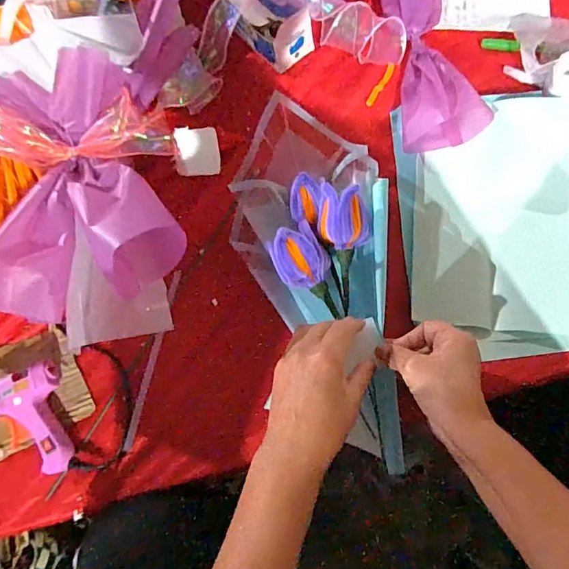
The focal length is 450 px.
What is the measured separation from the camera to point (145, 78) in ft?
1.602

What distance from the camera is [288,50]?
561mm

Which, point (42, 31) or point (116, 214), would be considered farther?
point (42, 31)

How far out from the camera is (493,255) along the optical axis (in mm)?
481

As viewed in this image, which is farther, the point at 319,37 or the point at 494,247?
the point at 319,37

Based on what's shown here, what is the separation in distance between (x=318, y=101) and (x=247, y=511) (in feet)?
1.513

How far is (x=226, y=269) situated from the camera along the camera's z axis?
516 mm

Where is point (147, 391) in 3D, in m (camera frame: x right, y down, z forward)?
(-0.138, 0.110, 0.483)

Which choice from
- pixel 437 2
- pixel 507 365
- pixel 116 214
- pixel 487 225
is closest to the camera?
pixel 116 214

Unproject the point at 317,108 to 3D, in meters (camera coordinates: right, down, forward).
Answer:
(0.045, -0.217, 0.562)

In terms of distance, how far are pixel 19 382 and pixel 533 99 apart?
2.074 ft

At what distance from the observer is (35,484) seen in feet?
1.522

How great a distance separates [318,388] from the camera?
0.350 m

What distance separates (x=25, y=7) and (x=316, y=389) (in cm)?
47.5

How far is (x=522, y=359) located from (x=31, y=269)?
48.1cm

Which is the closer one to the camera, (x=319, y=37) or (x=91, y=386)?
(x=91, y=386)

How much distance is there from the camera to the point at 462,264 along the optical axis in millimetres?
477

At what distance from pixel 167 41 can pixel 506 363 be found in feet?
1.619

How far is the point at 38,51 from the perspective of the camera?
48.7cm

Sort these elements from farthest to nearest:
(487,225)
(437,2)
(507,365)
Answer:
(437,2) → (487,225) → (507,365)

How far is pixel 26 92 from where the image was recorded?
1.596ft

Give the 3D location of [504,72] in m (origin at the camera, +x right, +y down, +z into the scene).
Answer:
(0.279, -0.266, 0.543)

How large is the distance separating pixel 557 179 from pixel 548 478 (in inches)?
13.13
